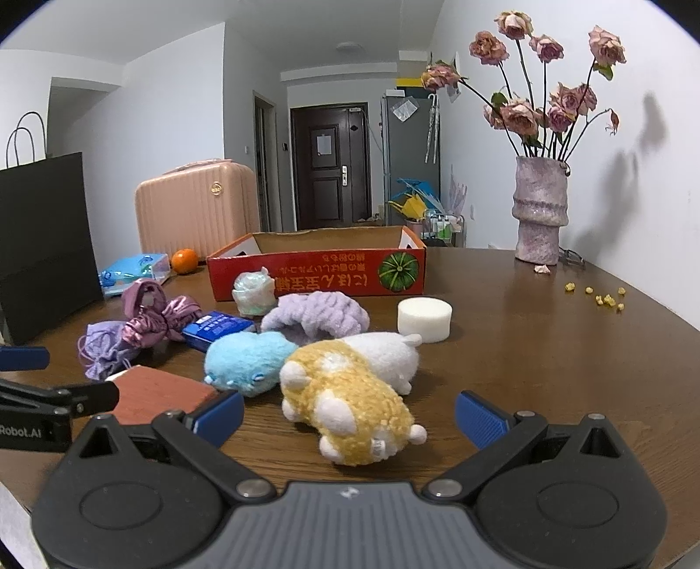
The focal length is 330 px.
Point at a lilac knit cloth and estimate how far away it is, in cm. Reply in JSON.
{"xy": [314, 317], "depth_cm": 29.9}
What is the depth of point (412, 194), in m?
2.72
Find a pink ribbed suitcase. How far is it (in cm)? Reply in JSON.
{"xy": [200, 206], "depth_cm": 66.5}
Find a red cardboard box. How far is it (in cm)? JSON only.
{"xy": [355, 261], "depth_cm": 45.1}
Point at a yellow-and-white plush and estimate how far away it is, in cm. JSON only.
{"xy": [331, 390], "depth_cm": 19.5}
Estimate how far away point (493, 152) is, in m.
1.39
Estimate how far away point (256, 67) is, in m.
2.88
